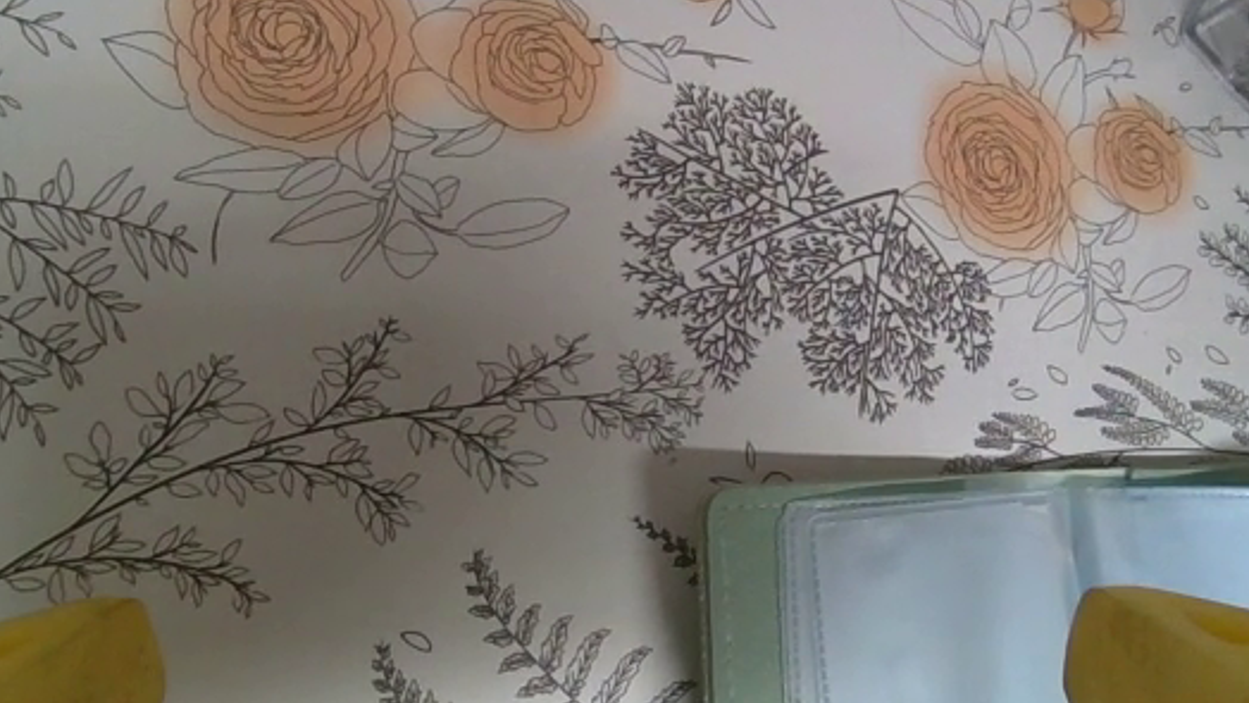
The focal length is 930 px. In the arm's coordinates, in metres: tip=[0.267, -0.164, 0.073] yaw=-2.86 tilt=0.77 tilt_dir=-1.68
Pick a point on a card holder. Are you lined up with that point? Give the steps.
Card holder: at (973, 675)
Spot straight below the gripper: (485, 597)
Error right in the image: about 0.092 m
Error up in the image: about -0.016 m
Image right, in the arm's axes = (cos(yaw), sin(yaw)) = (cos(-2.86), sin(-2.86)) = (-0.961, -0.278)
Image up, in the arm's axes = (-sin(yaw), cos(yaw)) = (0.278, -0.961)
Move = error right * image right + error up * image up = 0.092 * (-0.961, -0.278) + (-0.016) * (0.278, -0.961) = (-0.093, -0.010) m
New position = tip + move = (0.267, -0.164) + (-0.093, -0.010) = (0.174, -0.174) m
Length of the move = sqrt((-0.093)^2 + (-0.010)^2) = 0.094 m
Lined up (within 0.02 m)? 0.094 >= 0.02, so no
